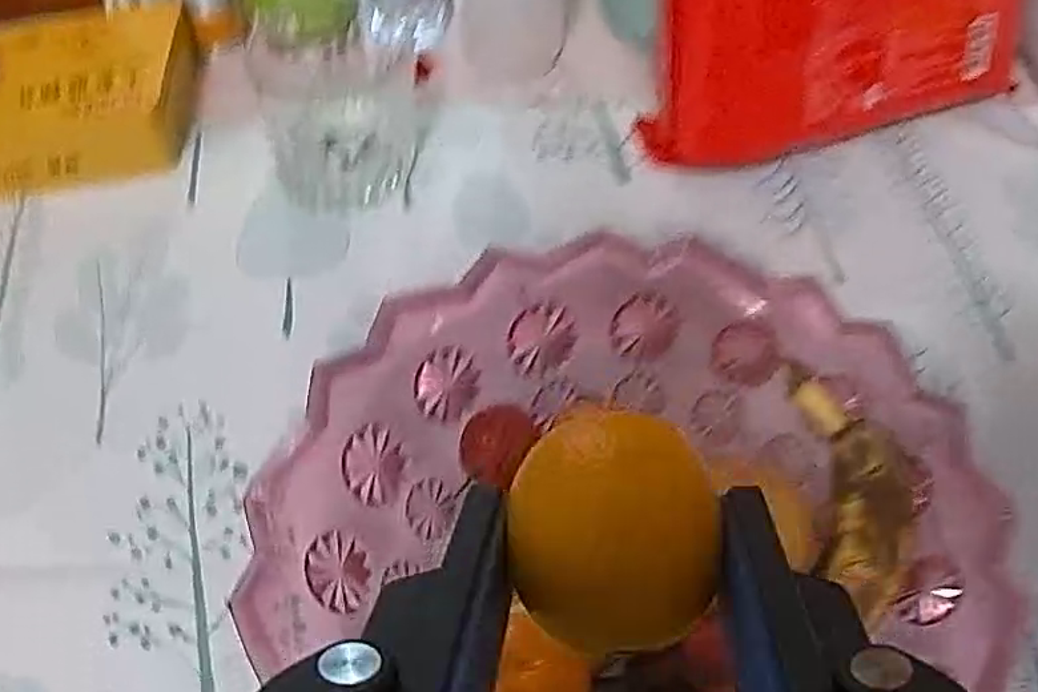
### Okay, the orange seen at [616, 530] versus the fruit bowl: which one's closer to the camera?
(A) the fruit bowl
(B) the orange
B

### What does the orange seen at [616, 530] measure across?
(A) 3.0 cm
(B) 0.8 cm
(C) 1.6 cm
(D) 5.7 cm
A

